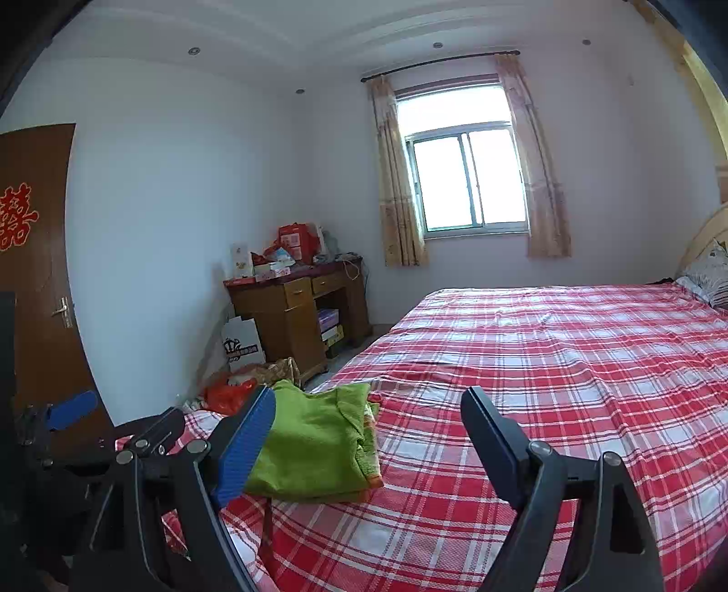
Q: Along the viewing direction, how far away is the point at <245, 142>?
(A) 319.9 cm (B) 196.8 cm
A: (B)
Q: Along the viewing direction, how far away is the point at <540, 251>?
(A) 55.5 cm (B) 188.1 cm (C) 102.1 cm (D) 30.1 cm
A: (B)
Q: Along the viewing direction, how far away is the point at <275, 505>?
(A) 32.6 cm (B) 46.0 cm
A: (A)
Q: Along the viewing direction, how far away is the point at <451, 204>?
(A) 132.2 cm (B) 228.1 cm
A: (B)
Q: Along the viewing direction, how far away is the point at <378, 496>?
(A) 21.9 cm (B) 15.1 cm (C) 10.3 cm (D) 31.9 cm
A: (D)
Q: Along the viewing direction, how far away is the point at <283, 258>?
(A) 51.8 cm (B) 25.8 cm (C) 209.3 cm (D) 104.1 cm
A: (C)
